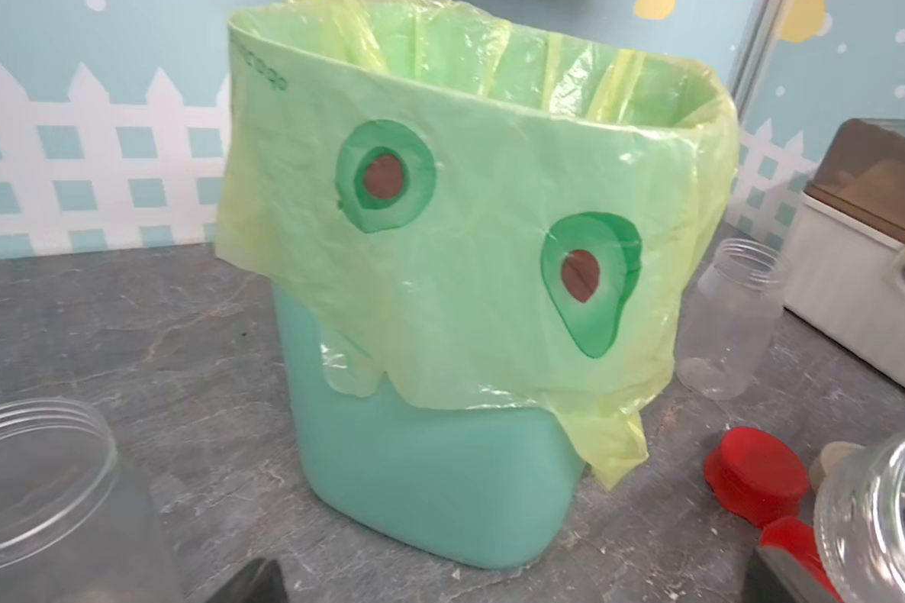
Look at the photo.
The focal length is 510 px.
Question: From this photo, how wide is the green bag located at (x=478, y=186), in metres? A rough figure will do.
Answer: About 0.19 metres

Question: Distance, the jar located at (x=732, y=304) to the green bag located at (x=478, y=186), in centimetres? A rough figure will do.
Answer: About 33 centimetres

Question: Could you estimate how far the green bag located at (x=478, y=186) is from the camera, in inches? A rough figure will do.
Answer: About 7 inches

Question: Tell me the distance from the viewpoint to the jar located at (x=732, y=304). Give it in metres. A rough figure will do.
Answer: About 0.44 metres

